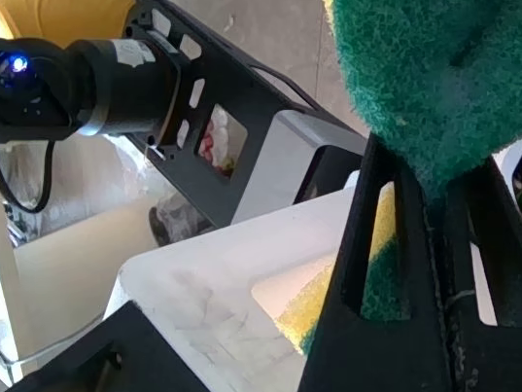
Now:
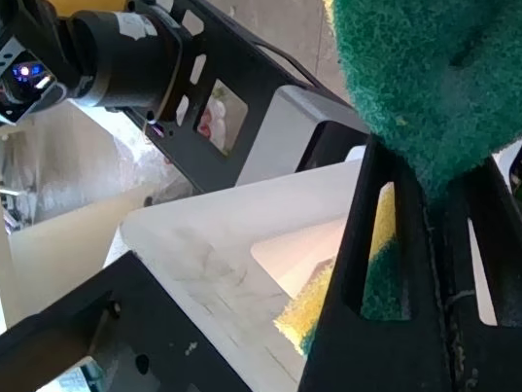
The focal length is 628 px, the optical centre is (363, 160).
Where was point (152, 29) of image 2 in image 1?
[150, 56]
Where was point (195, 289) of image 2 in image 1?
[197, 338]
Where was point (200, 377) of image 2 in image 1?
out of view
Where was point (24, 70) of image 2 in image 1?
moved
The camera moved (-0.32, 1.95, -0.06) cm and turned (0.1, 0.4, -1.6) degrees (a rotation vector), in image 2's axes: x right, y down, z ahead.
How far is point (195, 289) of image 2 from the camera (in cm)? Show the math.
Match in image 1: (197, 338)
Lens distortion: small
Without the rotation = (197, 338) rotated by (-0.1, -0.4, 1.6) degrees = (187, 335)
Parallax in y = 335 - 289 = 46 px
Pixels from centre = 335 - 160 = 175 px
Depth = (focal length × move down - pixels from centre × move ahead) / parallax = (628 × 1.95 - 175 × (-0.06)) / 46 = (1224.6 - (-10.5)) / 46 = 1235.1 / 46 = 26.8 cm
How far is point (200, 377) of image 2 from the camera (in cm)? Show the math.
Match in image 1: out of view, so can't triangulate
Depth ≈ 24.6 cm
